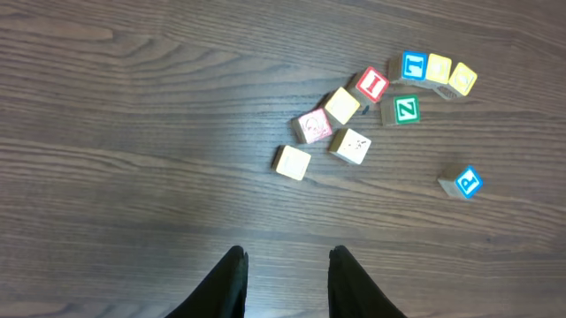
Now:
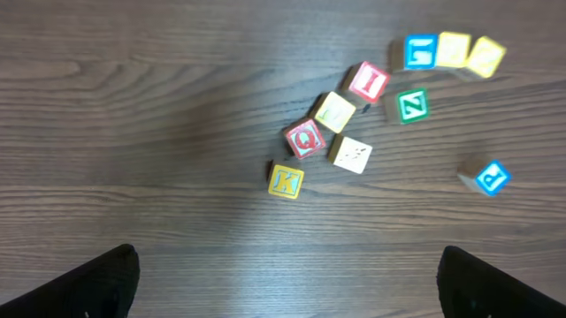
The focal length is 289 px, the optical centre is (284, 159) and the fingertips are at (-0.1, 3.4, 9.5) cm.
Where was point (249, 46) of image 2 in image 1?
[271, 42]
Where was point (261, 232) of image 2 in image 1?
[259, 217]
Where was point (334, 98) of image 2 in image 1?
[342, 93]
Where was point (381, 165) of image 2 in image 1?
[374, 164]
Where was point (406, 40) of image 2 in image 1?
[403, 55]
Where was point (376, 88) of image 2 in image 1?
[377, 90]
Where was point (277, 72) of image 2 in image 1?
[292, 69]
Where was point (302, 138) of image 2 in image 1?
[312, 124]
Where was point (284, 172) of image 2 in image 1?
[293, 154]
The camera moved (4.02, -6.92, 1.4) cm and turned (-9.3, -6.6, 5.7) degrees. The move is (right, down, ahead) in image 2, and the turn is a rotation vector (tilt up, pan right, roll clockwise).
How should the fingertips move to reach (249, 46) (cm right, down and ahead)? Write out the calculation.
In image 1: (271, 42)
Lens distortion: small
Corrected for the turn = (271, 42) rotated by (9.3, 6.6, -5.7) degrees = (290, -16)
Shift in y = -16 − 46 = -62 px
Pixels from centre = -16 − 159 = -175 px
Depth = (focal length × move down − pixels from centre × move ahead) / shift = (289 × (-6.92) − (-175) × 1.4) / (-62) = (-1999.88 − (-245)) / (-62) = -1754.88 / (-62) = 28.3 cm
Right of the camera = (x − centre x) × depth / focal length = (249 − 284) × 28.3 / 289 = -3.4 cm
Down from the camera = (y − centre y) × depth / focal length = (46 − 159) × 28.3 / 289 = -11.1 cm
Offset = (right, down, depth) − fingertips = (-3.4, -11.1, 28.3) − (-0.1, 3.4, 9.5) = (-3.3, -14.5, 18.8) cm
Between the fingers? no
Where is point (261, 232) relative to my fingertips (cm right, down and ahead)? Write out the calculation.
In image 1: (259, 217)
Lens distortion: small
Corrected for the turn = (259, 217) rotated by (9.3, 6.6, -5.7) degrees = (296, 170)
Shift in y = 170 − 232 = -62 px
Pixels from centre = 170 − 159 = 11 px
Depth = (focal length × move down − pixels from centre × move ahead) / shift = (289 × (-6.92) − 11 × 1.4) / (-62) = (-1999.88 − 15.4) / (-62) = -2015.28 / (-62) = 32.5 cm
Right of the camera = (x − centre x) × depth / focal length = (261 − 284) × 32.5 / 289 = -2.6 cm
Down from the camera = (y − centre y) × depth / focal length = (232 − 159) × 32.5 / 289 = 8.2 cm
Offset = (right, down, depth) − fingertips = (-2.6, 8.2, 32.5) − (-0.1, 3.4, 9.5) = (-2.5, 4.8, 23.0) cm
Between the fingers? no
